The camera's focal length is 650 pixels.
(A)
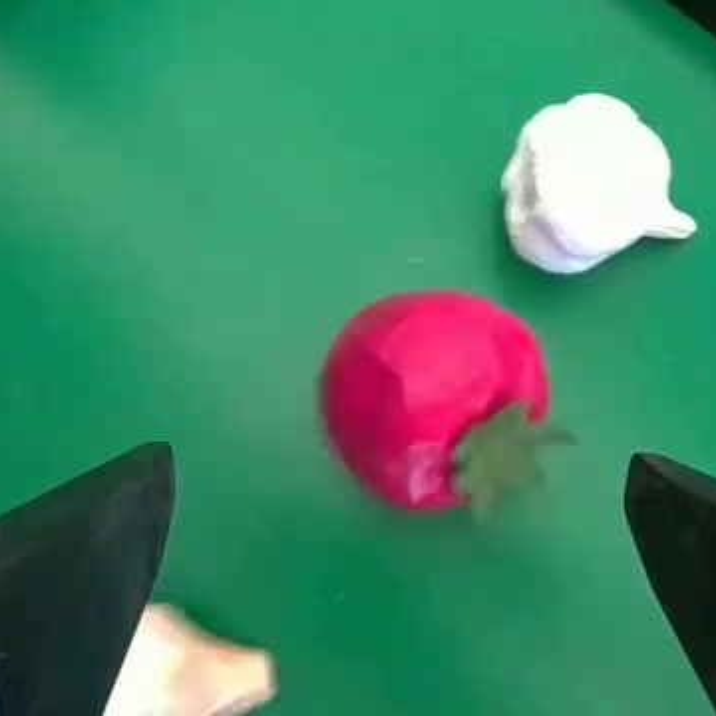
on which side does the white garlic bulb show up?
right
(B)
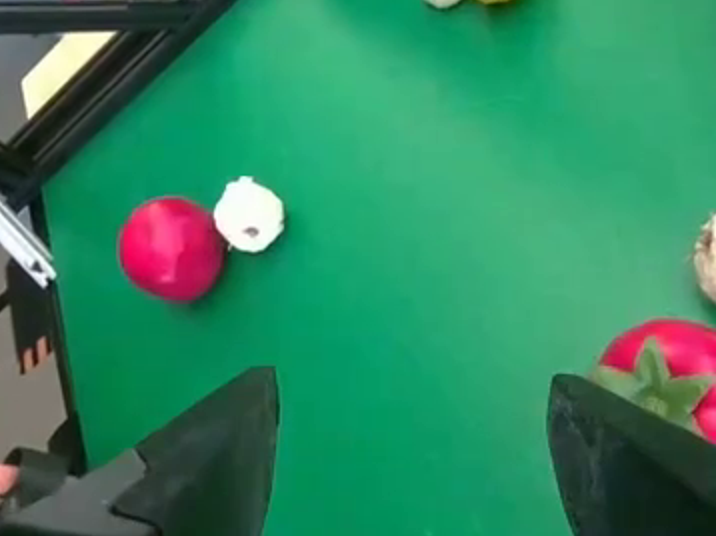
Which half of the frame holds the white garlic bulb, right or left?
left
